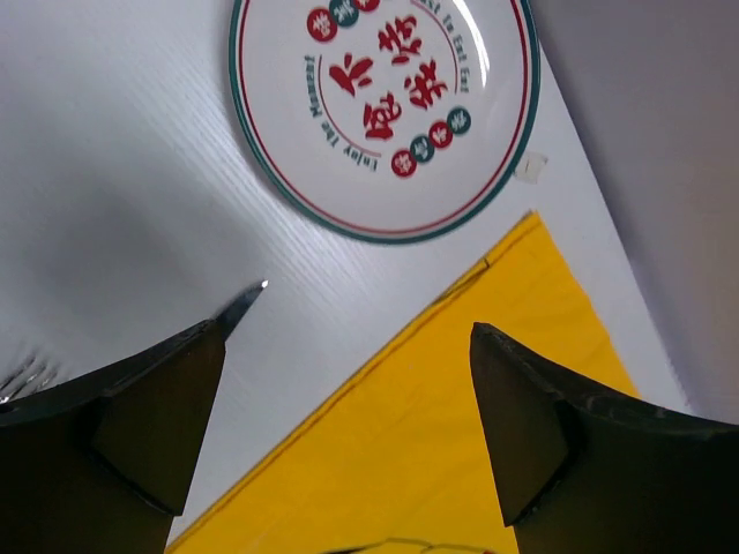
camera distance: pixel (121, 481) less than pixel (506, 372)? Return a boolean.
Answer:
True
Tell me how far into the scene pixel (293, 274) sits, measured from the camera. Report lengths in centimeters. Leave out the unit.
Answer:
29.3
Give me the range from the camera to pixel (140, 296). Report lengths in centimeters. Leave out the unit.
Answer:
26.4
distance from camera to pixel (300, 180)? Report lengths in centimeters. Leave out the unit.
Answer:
27.7
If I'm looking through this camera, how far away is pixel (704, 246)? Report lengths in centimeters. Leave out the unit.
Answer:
33.7
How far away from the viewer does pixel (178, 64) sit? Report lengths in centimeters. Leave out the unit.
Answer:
24.4
